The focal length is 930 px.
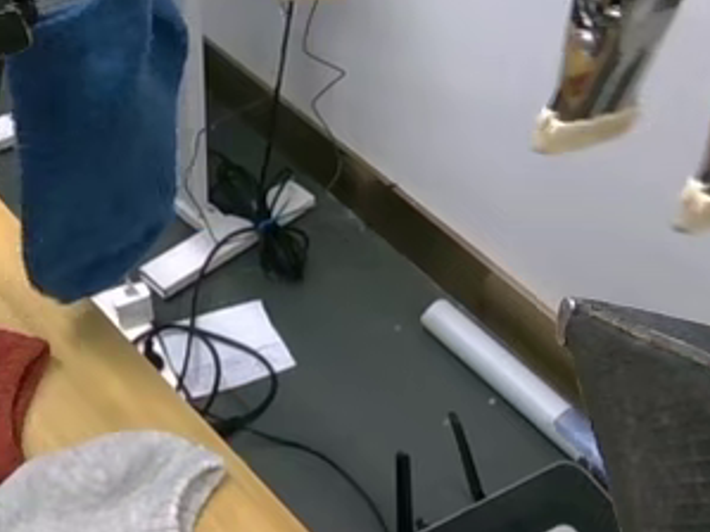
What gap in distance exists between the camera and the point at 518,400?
1.174 meters

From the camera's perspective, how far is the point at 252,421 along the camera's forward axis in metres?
1.138

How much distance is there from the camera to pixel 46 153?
0.345 meters

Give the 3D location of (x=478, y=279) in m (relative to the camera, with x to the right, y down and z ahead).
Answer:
(0.155, 0.015, 1.246)

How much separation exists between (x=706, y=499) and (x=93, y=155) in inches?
12.08

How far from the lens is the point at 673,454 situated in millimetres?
89

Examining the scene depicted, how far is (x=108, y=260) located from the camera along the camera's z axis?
394 mm

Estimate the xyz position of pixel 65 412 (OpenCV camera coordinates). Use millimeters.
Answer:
(-118, 60, 369)

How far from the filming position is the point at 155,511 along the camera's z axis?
33.6 cm

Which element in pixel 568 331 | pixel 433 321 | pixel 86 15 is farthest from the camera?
pixel 433 321

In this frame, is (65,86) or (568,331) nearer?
(568,331)

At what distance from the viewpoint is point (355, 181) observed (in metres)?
1.379

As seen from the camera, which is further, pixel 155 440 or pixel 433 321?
pixel 433 321

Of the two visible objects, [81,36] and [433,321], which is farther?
[433,321]

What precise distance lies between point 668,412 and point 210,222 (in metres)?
1.297

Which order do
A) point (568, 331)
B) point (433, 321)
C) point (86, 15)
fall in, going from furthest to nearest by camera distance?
point (433, 321) > point (86, 15) > point (568, 331)

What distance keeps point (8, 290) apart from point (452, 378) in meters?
0.858

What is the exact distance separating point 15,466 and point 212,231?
3.351 ft

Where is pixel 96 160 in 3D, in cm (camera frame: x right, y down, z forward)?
(-10.2, -4.2, 35.6)

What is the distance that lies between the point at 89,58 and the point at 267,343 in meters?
0.920

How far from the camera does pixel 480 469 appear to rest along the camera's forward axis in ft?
3.693

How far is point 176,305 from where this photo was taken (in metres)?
1.260

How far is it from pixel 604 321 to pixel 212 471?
27.3 centimetres
